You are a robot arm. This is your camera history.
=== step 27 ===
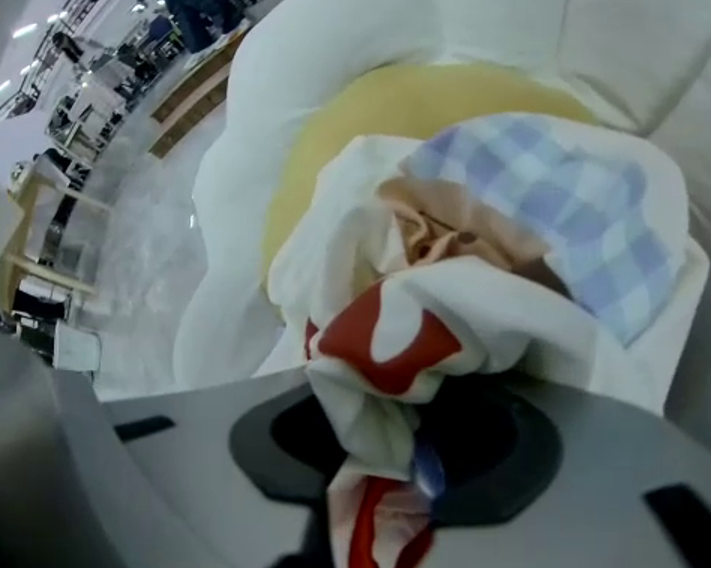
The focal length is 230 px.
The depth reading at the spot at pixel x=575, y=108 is 9.2 centimeters.
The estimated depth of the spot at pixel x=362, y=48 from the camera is 15.6 centimeters.
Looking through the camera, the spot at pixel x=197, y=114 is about 81.7 centimeters away.
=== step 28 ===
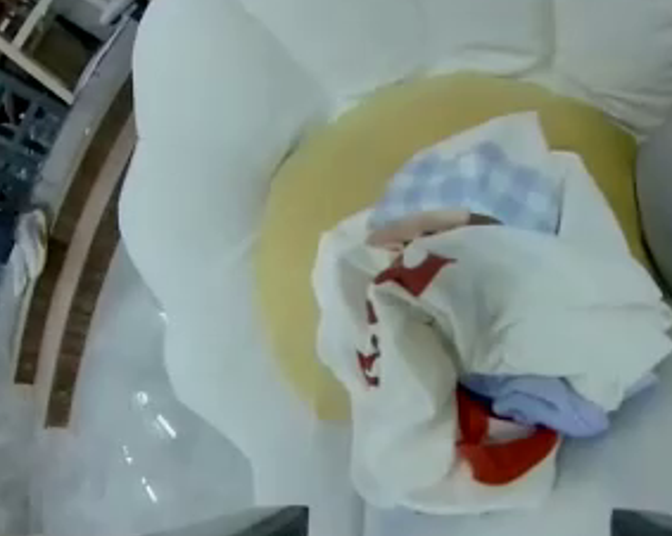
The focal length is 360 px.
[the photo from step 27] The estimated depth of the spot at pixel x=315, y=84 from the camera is 18.4 centimeters.
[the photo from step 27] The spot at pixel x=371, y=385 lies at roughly 7.4 centimeters from the camera.
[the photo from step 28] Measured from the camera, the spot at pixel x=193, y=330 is 38.4 centimeters away.
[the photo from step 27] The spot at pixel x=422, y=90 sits 14.5 centimeters from the camera.
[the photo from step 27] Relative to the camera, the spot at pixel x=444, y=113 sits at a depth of 13.4 centimeters.
